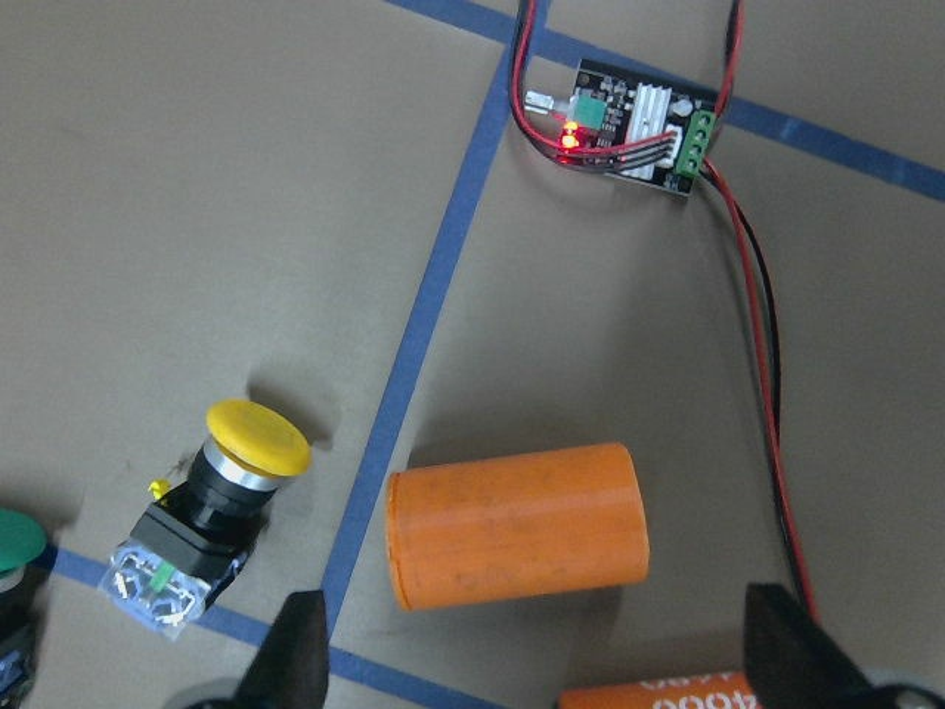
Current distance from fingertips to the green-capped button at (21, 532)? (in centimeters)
Approx. 19.6 cm.

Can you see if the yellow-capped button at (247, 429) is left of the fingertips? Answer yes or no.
Yes.

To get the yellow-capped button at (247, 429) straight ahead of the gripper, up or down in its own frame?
Up.

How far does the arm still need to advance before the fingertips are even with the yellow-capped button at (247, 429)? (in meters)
Approx. 0.069 m.

